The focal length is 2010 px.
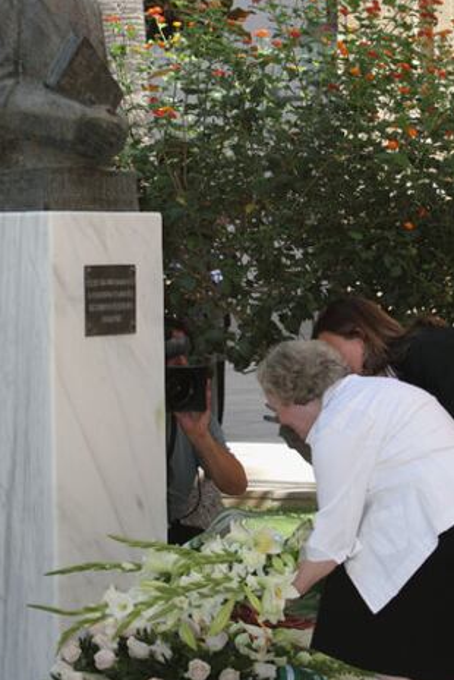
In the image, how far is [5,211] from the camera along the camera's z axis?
6402 millimetres

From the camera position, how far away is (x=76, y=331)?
629 cm

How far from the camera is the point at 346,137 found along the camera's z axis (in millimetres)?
8857

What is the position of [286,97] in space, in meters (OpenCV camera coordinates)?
(0.27, -1.10, 9.09)

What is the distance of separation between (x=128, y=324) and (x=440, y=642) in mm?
1530

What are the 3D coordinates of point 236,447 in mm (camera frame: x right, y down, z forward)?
(68, 771, 14385)

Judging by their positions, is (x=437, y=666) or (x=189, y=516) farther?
(x=189, y=516)

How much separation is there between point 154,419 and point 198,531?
1229 millimetres

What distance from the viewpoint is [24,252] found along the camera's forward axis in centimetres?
623

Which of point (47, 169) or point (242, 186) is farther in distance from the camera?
point (242, 186)

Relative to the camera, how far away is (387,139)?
8765 millimetres

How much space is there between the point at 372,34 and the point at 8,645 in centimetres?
380

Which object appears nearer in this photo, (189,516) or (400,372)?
(400,372)

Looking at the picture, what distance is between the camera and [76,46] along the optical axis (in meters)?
6.49

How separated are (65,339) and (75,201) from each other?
496 millimetres

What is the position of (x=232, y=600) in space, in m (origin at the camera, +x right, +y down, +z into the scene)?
(0.01, 0.76, 5.89)

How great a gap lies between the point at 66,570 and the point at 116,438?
23.3 inches

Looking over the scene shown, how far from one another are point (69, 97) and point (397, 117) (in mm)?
2524

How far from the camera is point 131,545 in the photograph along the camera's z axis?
6155 mm

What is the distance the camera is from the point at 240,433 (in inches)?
615

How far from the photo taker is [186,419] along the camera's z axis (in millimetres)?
7498
